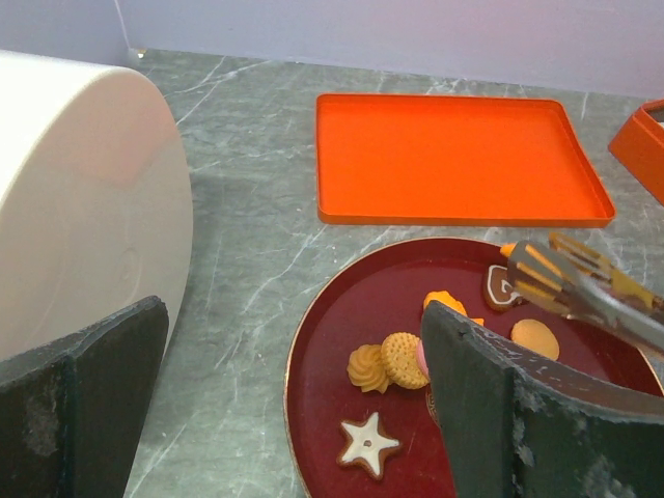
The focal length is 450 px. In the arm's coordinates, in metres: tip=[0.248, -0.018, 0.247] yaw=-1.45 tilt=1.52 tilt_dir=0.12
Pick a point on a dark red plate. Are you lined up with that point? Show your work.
Dark red plate: pixel (365, 306)
Going straight down, the gripper lands at: (287, 449)
Gap right in the image ≈ 0.067 m
Gap up in the image ≈ 0.129 m
Image right, in the arm's axes = (cos(yaw), sin(yaw)) = (cos(-1.45), sin(-1.45)) = (0.121, -0.993)
Image up, in the arm's axes = (-sin(yaw), cos(yaw)) = (0.993, 0.121)
Move = gap right × image right + gap up × image up = 0.067 × (0.121, -0.993) + 0.129 × (0.993, 0.121) = (0.136, -0.051) m
Target = tip + move = (0.248, -0.018) + (0.136, -0.051) = (0.384, -0.069) m
Distance to move = √(0.136² + (-0.051)²) = 0.145 m
Lined up (within 0.02 m)? 0.145 ≥ 0.02, so no
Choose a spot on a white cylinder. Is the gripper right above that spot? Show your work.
White cylinder: pixel (32, 204)
Going straight down, the gripper lands at: (287, 449)
Gap right in the image ≈ -0.107 m
Gap up in the image ≈ 0.047 m
Image right, in the arm's axes = (cos(yaw), sin(yaw)) = (cos(-1.45), sin(-1.45)) = (0.121, -0.993)
Image up, in the arm's axes = (-sin(yaw), cos(yaw)) = (0.993, 0.121)
Move = gap right × image right + gap up × image up = -0.107 × (0.121, -0.993) + 0.047 × (0.993, 0.121) = (0.034, 0.112) m
Target = tip + move = (0.248, -0.018) + (0.034, 0.112) = (0.282, 0.094) m
Distance to move = √(0.034² + 0.112²) = 0.117 m
Lined up (within 0.02 m)? 0.117 ≥ 0.02, so no
